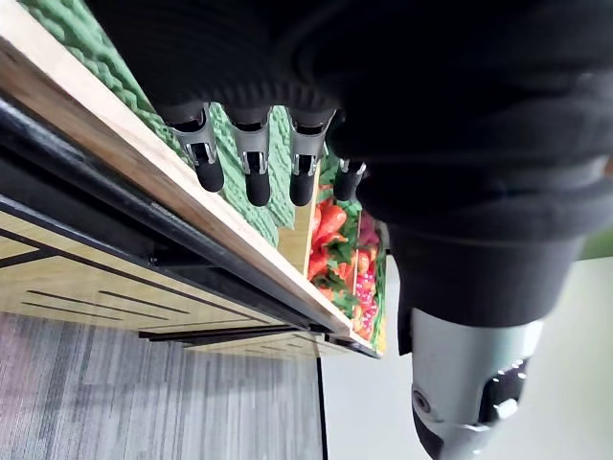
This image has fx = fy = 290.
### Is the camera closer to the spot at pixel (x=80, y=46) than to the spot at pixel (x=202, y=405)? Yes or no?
yes

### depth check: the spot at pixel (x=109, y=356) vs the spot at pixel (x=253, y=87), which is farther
spot at pixel (x=109, y=356)

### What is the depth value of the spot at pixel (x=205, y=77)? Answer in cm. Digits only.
7.3

